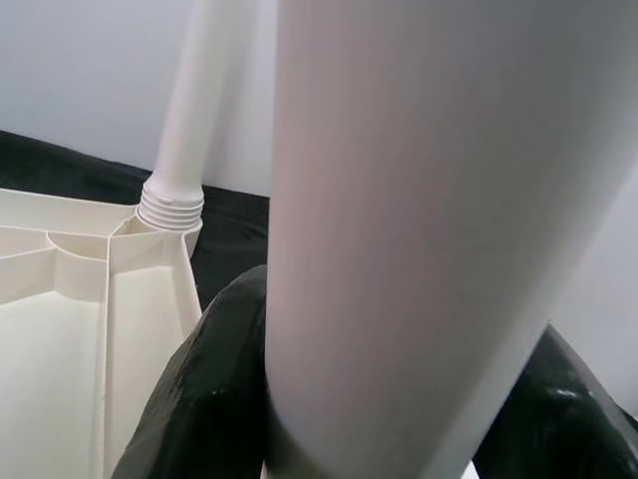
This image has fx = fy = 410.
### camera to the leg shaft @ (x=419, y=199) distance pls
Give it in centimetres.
5.0 cm

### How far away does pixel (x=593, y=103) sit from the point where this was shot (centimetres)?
4.5 cm

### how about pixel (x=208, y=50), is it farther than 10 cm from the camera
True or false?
true

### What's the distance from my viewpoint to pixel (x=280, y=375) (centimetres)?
5.7 cm

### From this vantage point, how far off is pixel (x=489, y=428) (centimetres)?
6.1 cm

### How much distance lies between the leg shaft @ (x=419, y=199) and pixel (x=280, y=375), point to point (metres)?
0.031 m

